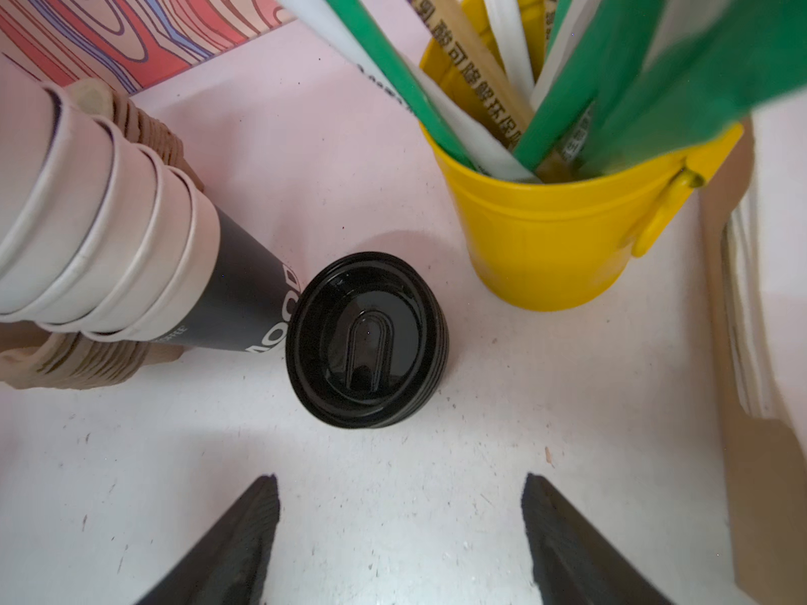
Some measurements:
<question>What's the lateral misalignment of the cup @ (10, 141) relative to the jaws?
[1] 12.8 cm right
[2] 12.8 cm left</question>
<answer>2</answer>
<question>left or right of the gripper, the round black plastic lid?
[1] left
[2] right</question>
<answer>1</answer>
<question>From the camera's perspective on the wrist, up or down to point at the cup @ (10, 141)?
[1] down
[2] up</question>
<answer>2</answer>
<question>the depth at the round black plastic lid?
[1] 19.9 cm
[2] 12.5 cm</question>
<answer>1</answer>
